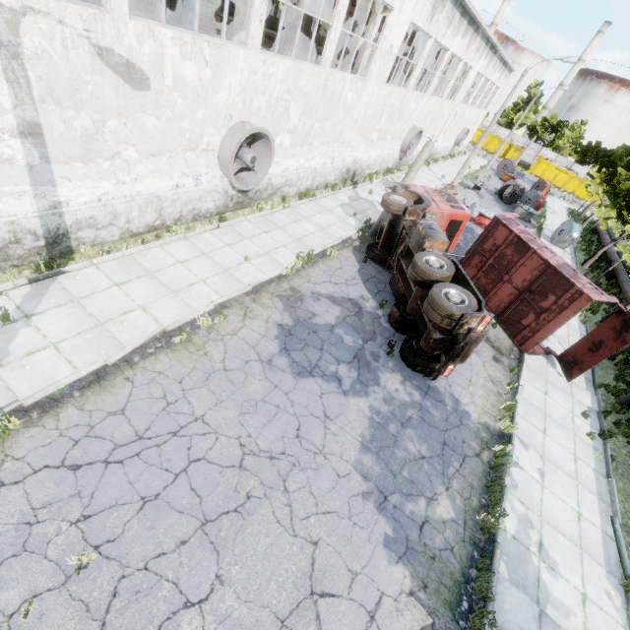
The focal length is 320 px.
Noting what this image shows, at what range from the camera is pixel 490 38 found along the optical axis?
80.9 ft

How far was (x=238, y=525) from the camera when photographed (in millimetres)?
5645

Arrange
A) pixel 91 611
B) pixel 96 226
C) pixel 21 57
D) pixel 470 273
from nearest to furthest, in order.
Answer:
pixel 91 611 → pixel 21 57 → pixel 96 226 → pixel 470 273

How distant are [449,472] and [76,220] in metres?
11.6

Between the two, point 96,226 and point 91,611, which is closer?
point 91,611

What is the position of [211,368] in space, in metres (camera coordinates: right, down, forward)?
(-2.53, 1.31, 7.66)

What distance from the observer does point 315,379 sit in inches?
333

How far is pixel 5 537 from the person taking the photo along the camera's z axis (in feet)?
15.1

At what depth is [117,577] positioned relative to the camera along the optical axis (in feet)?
15.4

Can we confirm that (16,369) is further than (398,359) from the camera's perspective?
No

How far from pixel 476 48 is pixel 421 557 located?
32802mm

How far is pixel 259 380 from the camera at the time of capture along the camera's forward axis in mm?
7875

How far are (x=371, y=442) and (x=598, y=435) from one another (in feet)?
28.9

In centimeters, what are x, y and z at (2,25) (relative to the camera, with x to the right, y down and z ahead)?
(-535, -496, 539)

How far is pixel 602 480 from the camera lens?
931 cm

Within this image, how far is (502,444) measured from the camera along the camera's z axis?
9.02 meters

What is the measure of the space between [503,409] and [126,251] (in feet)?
41.3

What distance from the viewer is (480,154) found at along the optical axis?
1999 inches

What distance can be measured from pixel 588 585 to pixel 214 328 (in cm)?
1055

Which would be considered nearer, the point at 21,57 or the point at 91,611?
the point at 91,611

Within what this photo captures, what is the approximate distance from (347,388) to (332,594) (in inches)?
169

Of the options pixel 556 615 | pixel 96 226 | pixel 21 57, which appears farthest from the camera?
pixel 96 226

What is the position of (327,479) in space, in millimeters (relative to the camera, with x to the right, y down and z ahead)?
(262, 3515, 6715)
